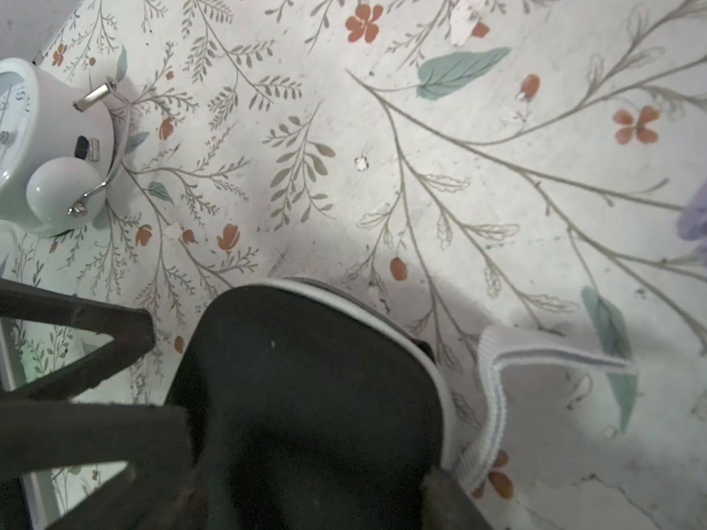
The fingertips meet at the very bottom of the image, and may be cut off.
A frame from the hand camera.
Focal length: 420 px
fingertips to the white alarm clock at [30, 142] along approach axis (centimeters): 15
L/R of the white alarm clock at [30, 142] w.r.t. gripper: left
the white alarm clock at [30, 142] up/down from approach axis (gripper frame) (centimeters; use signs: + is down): -4
